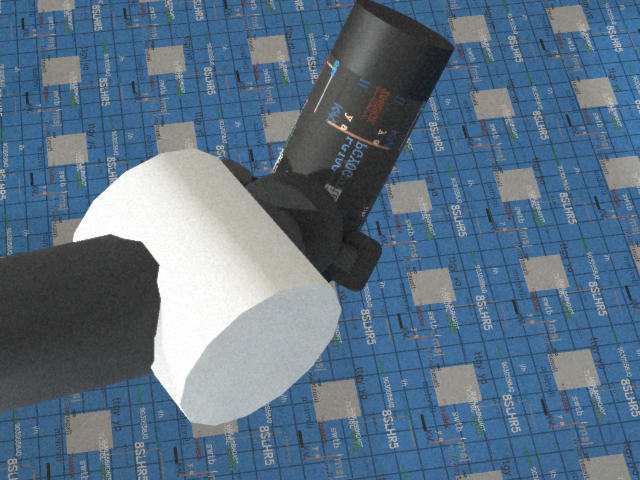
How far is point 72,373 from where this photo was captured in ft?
2.620

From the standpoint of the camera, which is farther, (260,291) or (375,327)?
(375,327)

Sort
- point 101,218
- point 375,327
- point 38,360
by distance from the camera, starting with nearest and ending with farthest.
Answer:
point 38,360 < point 101,218 < point 375,327

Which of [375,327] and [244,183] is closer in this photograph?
[244,183]

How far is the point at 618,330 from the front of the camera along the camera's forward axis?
2.222 m

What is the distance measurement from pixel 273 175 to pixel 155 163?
0.170 meters

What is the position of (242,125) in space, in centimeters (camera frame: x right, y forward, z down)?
(-12.6, 245.3, -18.6)

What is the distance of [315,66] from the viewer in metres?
2.535

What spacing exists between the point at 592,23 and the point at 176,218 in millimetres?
1907

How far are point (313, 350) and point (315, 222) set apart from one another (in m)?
0.137

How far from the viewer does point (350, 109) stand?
40.20 inches

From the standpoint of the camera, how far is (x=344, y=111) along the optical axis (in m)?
1.023

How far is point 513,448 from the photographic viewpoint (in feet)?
6.887

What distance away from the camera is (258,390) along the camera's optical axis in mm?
855

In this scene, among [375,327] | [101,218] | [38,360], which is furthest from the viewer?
[375,327]

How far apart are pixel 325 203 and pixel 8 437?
4.016 feet

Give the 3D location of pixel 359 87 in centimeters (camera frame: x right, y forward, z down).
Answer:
(2.7, 101.7, -10.3)

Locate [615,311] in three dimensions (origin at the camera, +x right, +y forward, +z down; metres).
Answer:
(0.440, 2.243, 0.106)

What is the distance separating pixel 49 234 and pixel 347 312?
477 mm

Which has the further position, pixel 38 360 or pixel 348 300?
pixel 348 300

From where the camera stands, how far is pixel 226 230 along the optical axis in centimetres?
81.6

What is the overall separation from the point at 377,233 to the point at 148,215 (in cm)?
151.0

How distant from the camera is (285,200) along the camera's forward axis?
38.54 inches
